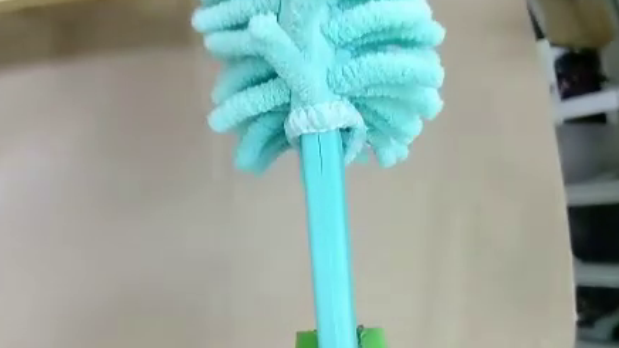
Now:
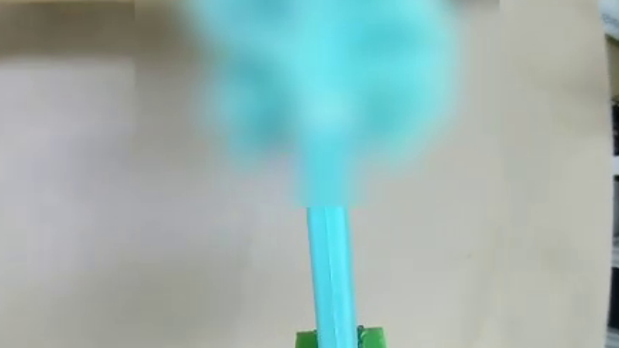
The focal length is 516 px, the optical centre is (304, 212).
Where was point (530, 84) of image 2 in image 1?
[454, 28]
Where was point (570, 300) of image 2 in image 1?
[527, 211]
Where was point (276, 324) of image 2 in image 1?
[265, 252]
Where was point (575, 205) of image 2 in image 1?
[515, 127]
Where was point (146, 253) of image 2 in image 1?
[150, 205]
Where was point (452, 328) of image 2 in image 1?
[420, 243]
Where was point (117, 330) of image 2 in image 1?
[134, 273]
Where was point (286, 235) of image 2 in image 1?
[262, 176]
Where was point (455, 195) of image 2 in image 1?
hidden
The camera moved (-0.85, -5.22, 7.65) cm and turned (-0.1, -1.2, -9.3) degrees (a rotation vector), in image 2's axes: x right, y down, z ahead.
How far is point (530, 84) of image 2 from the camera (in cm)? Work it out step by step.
Match in image 1: (454, 28)
Lens distortion: too large to triangulate
Depth ≈ 46.0 cm
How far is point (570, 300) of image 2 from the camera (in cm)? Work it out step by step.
Match in image 1: (527, 211)
Lens distortion: too large to triangulate
Depth ≈ 50.2 cm
